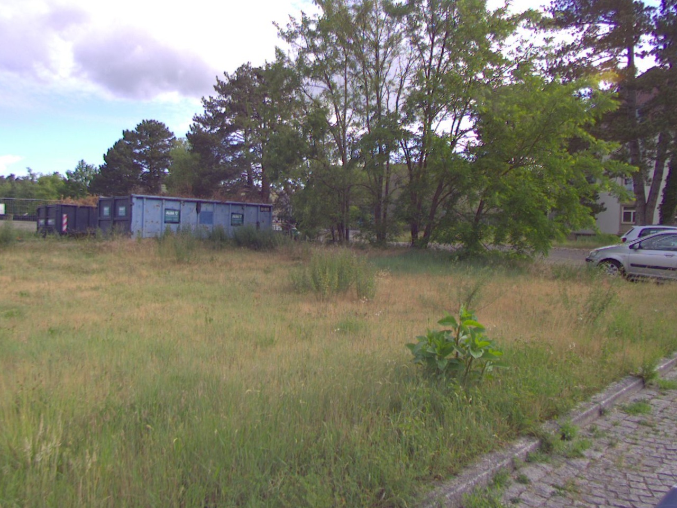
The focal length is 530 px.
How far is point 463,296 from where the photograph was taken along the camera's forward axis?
9.28m

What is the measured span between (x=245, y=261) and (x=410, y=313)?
691 centimetres

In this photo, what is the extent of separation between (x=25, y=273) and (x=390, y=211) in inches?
487

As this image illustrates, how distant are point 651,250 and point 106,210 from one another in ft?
54.4

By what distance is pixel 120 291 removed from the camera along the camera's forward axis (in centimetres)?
883

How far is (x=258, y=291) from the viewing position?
1004cm

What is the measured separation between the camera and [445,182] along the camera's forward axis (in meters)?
18.4

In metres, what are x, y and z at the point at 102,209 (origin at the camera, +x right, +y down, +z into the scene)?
(-8.49, -1.54, 17.97)

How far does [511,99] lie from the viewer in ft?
51.2

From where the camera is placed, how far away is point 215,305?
8238 mm

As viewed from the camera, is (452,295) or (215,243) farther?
(215,243)

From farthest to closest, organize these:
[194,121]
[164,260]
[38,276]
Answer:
[194,121]
[164,260]
[38,276]

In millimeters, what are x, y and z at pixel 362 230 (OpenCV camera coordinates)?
(779, -781, 18416)

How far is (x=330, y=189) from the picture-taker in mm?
17995

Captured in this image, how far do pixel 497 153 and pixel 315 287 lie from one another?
8.57 m

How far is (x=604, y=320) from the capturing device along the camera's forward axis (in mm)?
8027

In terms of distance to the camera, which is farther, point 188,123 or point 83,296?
point 188,123

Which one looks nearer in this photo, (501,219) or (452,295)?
(452,295)

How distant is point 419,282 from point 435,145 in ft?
13.5

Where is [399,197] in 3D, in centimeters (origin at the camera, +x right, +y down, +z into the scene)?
(192, -176, 1731)

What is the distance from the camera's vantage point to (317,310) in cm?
829

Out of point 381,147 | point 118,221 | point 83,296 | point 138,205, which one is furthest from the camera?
point 381,147

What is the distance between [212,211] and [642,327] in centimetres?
1464
